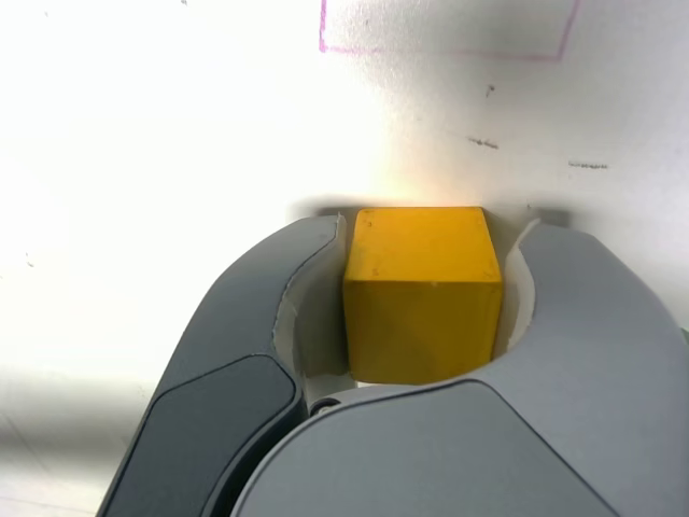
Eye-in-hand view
Question: Give me the range from the camera to the yellow cube seen at (421, 294). I need it in metres.
Answer: It's about 0.108 m away.

Question: Looking at this photo, what's the depth of the surface at (627, 355)? I need it in metres.
Answer: Its depth is about 0.063 m.

Question: Estimate depth: the surface at (162, 326). I need it in metres.
Answer: The camera is 0.188 m from the surface at (162, 326).

Question: How much deeper does the surface at (515, 123) sit in the image than the surface at (622, 329)? I need it in metres.
Answer: About 0.051 m further away.

Question: What's the z-distance of the surface at (45, 275) from the camera? I need it in metres.
Answer: Depth: 0.180 m.

Question: What's the camera depth reading for the surface at (141, 123)? I need it in metres.
Answer: 0.135 m, roughly.

